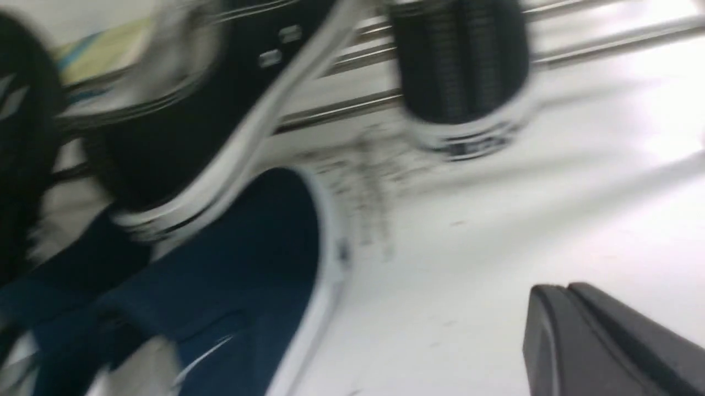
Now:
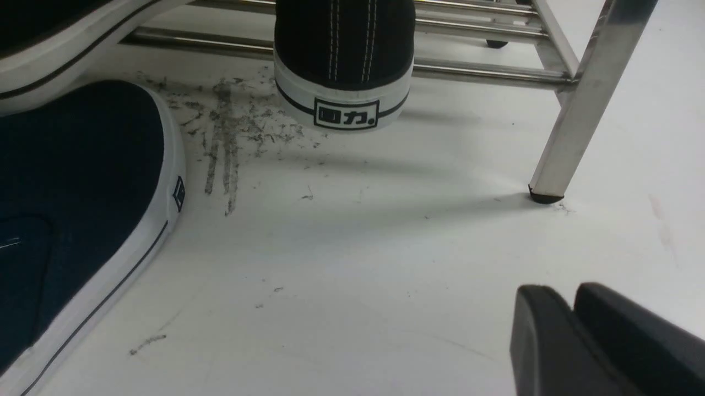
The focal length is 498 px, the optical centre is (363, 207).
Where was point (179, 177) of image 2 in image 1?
[339, 239]
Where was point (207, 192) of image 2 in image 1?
[365, 244]
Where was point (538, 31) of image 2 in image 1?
out of view
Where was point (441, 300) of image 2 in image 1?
[630, 299]
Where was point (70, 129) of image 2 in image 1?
[249, 227]
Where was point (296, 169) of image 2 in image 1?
[442, 199]
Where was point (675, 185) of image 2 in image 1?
out of view
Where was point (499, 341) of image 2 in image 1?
out of view
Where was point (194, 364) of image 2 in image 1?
out of view
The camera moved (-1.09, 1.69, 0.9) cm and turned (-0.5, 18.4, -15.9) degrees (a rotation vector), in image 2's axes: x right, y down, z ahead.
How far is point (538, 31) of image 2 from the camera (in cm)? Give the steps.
Same point in image 1: out of view, so can't triangulate
Estimated depth ~ 34.4 cm
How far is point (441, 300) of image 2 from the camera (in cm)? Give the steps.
Same point in image 1: (630, 299)
Lens distortion: small
With the camera's turn undone = (630, 299) rotated by (0.5, -18.4, 15.9) degrees = (420, 328)
Disparity in y = 328 - 300 = 28 px
Pixels from centre = 328 - 207 = 121 px
Depth = (focal length * move down - pixels from centre * move ahead) / disparity = (498 * 1.69 - 121 * 0.9) / 28 = (841.62 - 108.9) / 28 = 732.72 / 28 = 26.2 cm
